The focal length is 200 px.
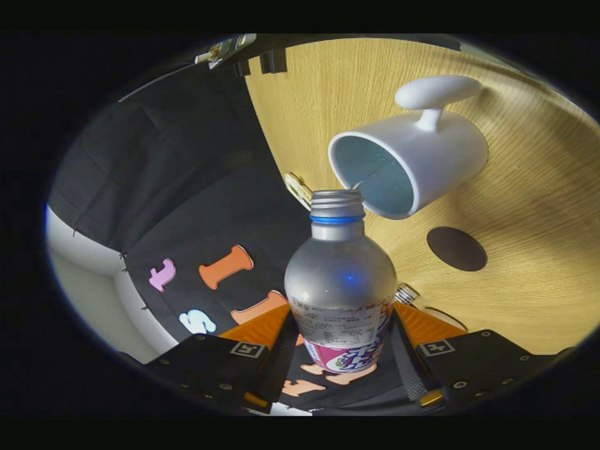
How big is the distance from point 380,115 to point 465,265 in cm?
19.7

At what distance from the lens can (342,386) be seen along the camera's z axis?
0.499 metres

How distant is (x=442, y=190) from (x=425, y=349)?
3.38 inches

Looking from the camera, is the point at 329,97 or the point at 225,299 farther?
the point at 225,299

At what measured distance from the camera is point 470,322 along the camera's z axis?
0.207 m

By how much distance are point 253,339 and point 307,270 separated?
2.03 inches

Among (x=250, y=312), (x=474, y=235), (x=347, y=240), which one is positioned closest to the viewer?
(x=347, y=240)

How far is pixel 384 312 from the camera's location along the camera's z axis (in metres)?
0.093

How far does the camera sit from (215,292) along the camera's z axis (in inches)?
25.29

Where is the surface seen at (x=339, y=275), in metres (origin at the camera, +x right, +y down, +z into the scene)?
(0.017, 0.027, 0.089)

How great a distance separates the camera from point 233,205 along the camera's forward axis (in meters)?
0.744

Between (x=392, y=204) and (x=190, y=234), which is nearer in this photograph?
(x=392, y=204)

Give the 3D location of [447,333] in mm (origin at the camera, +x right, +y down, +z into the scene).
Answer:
(71, 63, 68)

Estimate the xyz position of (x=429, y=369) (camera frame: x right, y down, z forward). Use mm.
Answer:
(44, 61, 44)

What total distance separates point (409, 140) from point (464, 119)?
0.061 meters

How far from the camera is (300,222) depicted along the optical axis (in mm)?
713

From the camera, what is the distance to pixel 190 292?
0.645m

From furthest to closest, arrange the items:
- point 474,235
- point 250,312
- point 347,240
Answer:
point 250,312
point 474,235
point 347,240

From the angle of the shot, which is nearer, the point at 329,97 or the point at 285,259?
the point at 329,97

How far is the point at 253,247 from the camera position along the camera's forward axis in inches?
27.15

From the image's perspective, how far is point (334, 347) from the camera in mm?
96

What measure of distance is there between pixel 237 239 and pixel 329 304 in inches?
25.81

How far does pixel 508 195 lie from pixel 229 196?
31.55 inches
